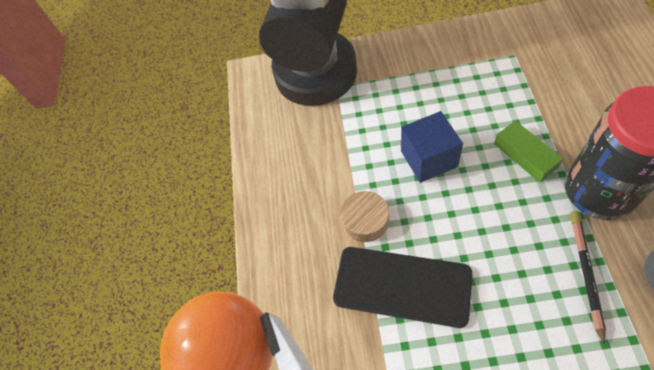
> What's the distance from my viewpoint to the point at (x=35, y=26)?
1.701 m
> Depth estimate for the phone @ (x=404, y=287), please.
0.531 m
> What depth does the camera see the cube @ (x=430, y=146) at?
0.562 m
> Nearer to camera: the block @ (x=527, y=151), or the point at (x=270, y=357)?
The point at (x=270, y=357)
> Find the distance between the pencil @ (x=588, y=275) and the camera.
0.513 m
